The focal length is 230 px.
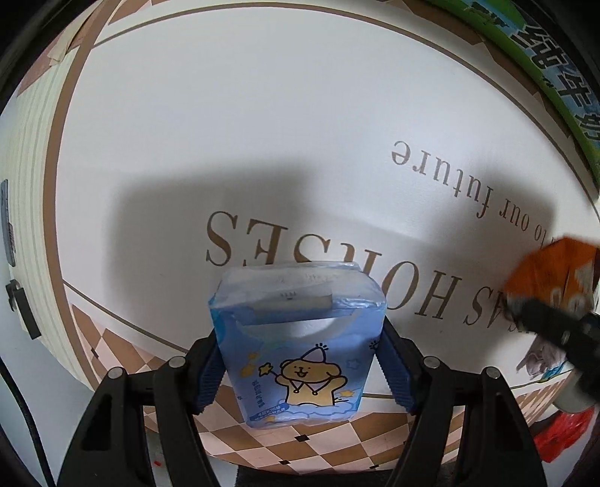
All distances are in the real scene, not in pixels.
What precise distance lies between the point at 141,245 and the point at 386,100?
17.6cm

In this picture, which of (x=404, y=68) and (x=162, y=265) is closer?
(x=404, y=68)

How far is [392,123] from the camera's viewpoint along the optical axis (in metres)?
0.101

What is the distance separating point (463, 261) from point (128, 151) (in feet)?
0.772

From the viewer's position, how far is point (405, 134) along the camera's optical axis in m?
0.103

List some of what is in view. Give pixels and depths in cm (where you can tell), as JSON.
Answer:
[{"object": "red bag", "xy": [562, 435]}, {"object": "blue-and-green printed box", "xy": [543, 64]}, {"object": "orange bag", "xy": [551, 274]}, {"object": "white lettered mat", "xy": [262, 131]}, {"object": "blue tissue pack", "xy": [296, 337], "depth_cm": 8.9}]

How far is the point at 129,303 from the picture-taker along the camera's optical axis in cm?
14.5

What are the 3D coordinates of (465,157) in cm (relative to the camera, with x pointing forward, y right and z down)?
(10.4, 9.9, -5.8)

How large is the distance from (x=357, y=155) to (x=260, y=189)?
5.4cm

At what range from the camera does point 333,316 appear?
0.087 metres

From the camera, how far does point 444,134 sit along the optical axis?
3.95 inches

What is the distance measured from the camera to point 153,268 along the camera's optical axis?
0.441 feet

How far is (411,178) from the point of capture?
11.1 cm

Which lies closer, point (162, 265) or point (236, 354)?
point (236, 354)

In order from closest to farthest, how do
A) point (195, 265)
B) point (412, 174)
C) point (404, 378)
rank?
point (404, 378)
point (412, 174)
point (195, 265)

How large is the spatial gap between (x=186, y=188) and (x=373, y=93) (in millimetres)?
117

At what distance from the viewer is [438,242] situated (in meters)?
0.123

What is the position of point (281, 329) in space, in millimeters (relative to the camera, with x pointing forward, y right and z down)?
(88, -8, 30)
